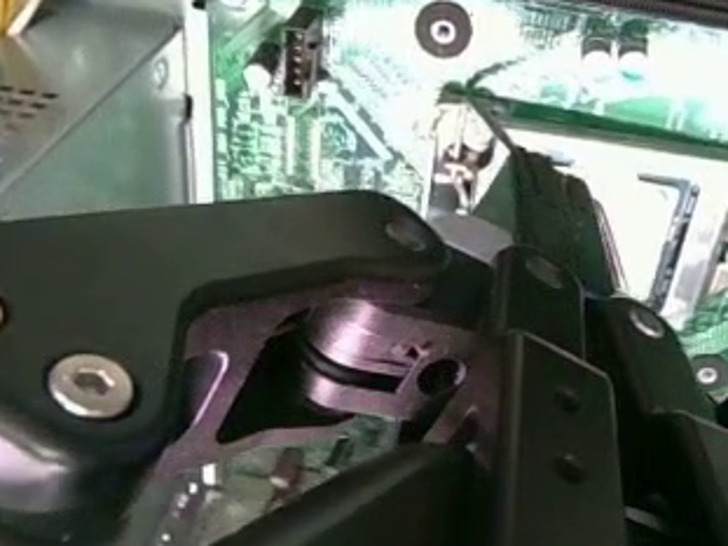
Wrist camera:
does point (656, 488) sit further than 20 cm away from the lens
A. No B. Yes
A. No
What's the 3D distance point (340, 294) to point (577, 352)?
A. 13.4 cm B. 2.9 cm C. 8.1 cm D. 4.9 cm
B. 2.9 cm
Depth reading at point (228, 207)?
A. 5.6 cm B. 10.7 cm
B. 10.7 cm
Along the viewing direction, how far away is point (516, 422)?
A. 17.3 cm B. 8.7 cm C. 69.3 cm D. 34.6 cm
B. 8.7 cm
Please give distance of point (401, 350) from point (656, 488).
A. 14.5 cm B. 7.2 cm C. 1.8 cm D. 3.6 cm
D. 3.6 cm
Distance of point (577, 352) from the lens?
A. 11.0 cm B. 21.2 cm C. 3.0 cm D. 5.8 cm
A. 11.0 cm
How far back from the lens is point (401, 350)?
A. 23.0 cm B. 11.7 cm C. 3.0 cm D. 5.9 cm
B. 11.7 cm
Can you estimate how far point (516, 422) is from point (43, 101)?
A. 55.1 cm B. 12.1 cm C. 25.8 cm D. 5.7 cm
B. 12.1 cm
